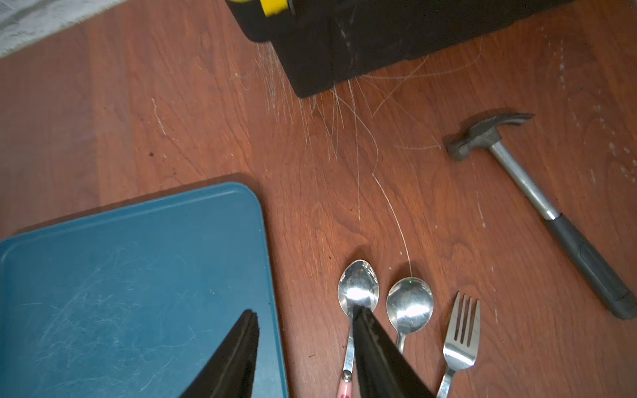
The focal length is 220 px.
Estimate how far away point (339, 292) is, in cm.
20.4
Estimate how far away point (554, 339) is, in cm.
17.8
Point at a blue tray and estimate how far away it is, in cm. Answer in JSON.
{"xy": [129, 286], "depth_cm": 25.0}
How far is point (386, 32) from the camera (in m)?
0.175
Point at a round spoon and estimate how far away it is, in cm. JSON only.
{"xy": [410, 297], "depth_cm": 18.7}
